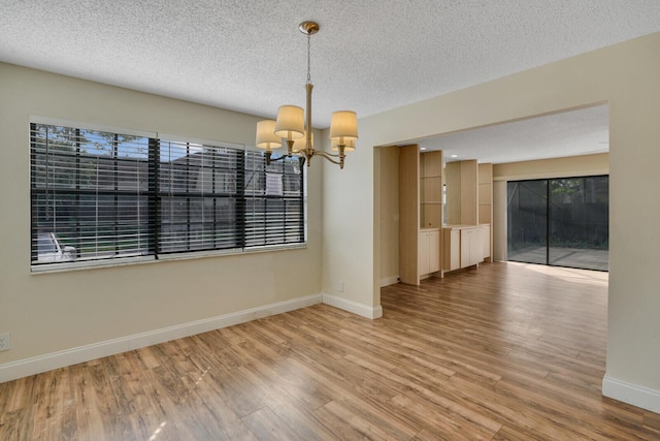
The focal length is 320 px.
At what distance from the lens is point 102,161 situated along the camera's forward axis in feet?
9.84

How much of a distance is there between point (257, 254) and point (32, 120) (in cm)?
242

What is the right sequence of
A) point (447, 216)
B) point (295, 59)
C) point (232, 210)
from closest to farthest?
point (295, 59), point (232, 210), point (447, 216)

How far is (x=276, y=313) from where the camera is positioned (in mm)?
4191

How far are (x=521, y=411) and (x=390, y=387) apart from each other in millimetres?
875

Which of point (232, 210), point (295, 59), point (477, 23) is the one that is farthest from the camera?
point (232, 210)

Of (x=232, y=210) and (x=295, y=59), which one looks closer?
(x=295, y=59)

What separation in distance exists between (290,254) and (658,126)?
3.66 m

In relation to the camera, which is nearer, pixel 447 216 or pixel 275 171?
pixel 275 171

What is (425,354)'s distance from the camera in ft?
9.89

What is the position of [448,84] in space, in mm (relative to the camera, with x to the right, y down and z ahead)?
(1091, -1258, 2979)

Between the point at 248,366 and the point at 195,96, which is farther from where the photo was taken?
the point at 195,96

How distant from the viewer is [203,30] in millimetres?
2123

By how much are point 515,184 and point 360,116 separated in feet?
19.5

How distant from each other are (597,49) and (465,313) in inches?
121

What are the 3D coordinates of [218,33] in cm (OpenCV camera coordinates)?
(-75, -125, 216)

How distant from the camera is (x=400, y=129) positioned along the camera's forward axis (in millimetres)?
3631

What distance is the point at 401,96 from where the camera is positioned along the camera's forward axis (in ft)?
10.9

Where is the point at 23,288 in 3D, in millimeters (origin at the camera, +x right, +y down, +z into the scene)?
(-2523, 560, 2650)

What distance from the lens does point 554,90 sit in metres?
2.54

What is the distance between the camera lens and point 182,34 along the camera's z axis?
7.11ft

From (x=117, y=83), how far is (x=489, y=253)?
8176mm

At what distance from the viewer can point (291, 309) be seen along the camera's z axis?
4.34 metres
